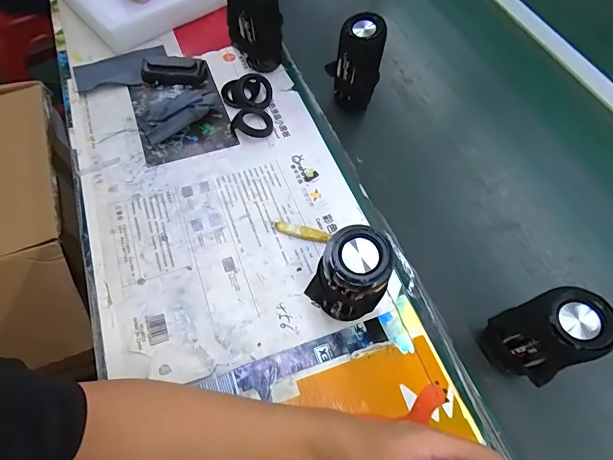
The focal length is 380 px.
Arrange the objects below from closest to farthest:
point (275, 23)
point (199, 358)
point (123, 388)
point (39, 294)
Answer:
point (123, 388) → point (199, 358) → point (39, 294) → point (275, 23)

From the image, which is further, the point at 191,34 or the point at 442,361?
the point at 191,34

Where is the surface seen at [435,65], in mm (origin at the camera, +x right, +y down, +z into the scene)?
(244, -314, 751)

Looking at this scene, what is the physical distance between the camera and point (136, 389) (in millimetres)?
359

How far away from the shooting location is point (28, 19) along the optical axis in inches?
49.40

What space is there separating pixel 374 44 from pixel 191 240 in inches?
14.93

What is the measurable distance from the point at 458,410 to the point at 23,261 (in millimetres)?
607

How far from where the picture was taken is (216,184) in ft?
1.822

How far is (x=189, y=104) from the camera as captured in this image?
59.2 cm

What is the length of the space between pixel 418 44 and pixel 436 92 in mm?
138

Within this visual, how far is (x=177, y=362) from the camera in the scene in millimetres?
431

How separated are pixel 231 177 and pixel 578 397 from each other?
51.8cm

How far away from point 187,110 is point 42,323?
1.290 feet

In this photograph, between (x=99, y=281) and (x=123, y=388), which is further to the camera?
(x=99, y=281)

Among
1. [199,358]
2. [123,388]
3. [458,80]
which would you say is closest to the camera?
[123,388]

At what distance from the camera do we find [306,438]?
343 millimetres

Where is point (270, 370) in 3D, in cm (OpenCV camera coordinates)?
(-4.2, 16.1, 43.9)

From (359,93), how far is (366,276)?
1.289 ft

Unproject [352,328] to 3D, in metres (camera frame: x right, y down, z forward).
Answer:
(0.055, 0.120, 0.469)

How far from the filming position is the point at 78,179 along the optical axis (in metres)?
0.546

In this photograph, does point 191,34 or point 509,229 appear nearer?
point 509,229

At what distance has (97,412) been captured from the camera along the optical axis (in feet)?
1.088

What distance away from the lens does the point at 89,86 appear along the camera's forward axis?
0.641 m
